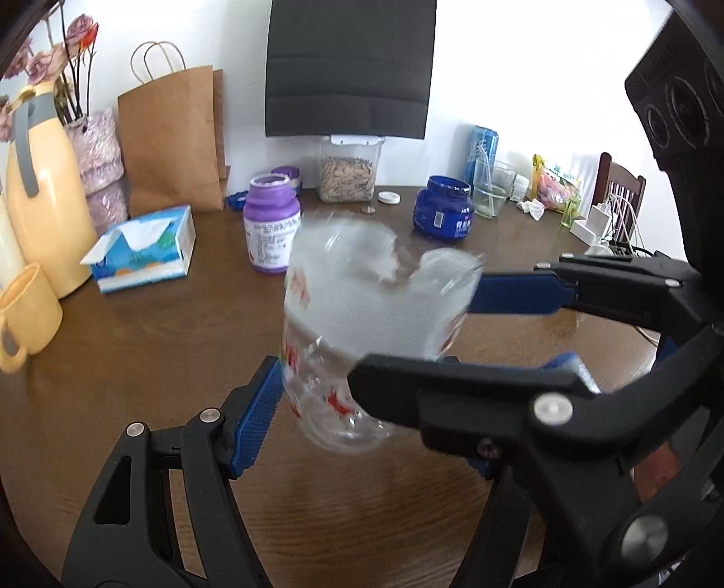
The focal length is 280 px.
From where this photo was taken, how far away is pixel 470,321? Don't use digits. Answer: Twenty-six centimetres.
How far is pixel 215,427 from where the picture was taken? Don't use digits. Answer: Seven centimetres.
depth of pixel 553,224
Don't use digits. Answer: Fifty-three centimetres.
If you measured straight from pixel 415,106 to pixel 215,427 with a ruler, what would you get? Don't use digits. Answer: Forty-six centimetres.
I'd like to know which is nearer the camera: pixel 415,516 or pixel 415,106. Answer: Pixel 415,516.
Which has the larger depth value, pixel 259,141 or pixel 497,315? Answer: Pixel 259,141.
